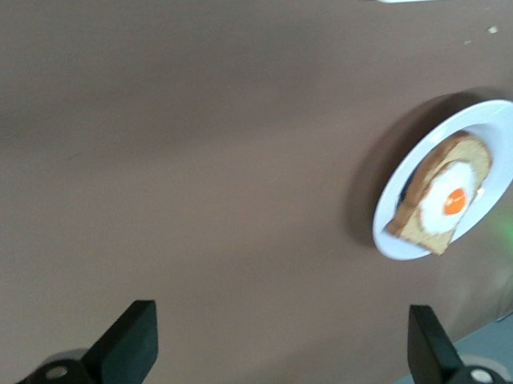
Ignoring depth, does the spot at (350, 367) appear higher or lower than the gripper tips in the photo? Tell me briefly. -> In the photo, the spot at (350, 367) appears lower than the gripper tips.
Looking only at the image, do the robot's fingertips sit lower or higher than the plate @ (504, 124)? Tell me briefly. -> In the image, the robot's fingertips appear lower than the plate @ (504, 124).
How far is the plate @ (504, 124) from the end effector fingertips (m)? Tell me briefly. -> 0.389 m.
